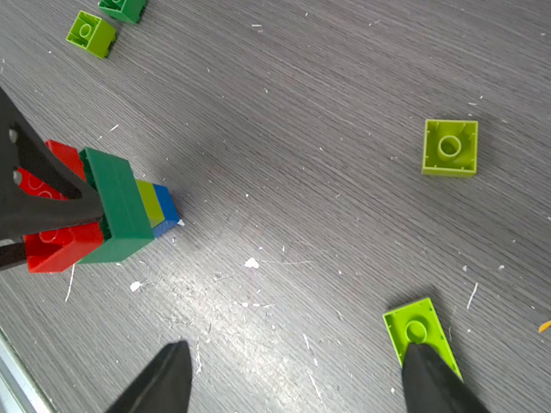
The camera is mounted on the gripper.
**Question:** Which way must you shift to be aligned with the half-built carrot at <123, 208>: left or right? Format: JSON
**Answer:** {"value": "left"}

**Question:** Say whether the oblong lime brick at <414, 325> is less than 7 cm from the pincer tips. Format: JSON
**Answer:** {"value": false}

